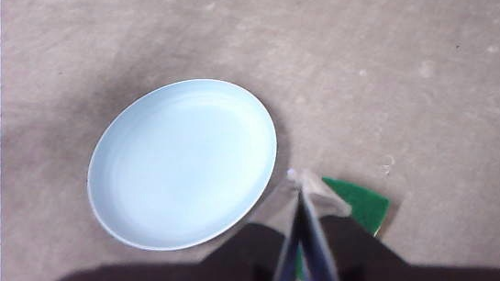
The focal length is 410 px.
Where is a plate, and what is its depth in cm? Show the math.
Location: (184, 162)
Endpoints: (98, 221), (265, 109)
Size in pixels = sqrt((265 - 98)^2 + (221 - 109)^2) = 201 px
True size ≈ 20.0 cm
Depth = focal length * true size / size in pixels = 410 * 20.0 / 201 = 40.8 cm
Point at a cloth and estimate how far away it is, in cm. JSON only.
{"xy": [358, 208], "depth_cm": 37.5}
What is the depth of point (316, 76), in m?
0.51
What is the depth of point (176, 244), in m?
0.39
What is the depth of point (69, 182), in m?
0.46
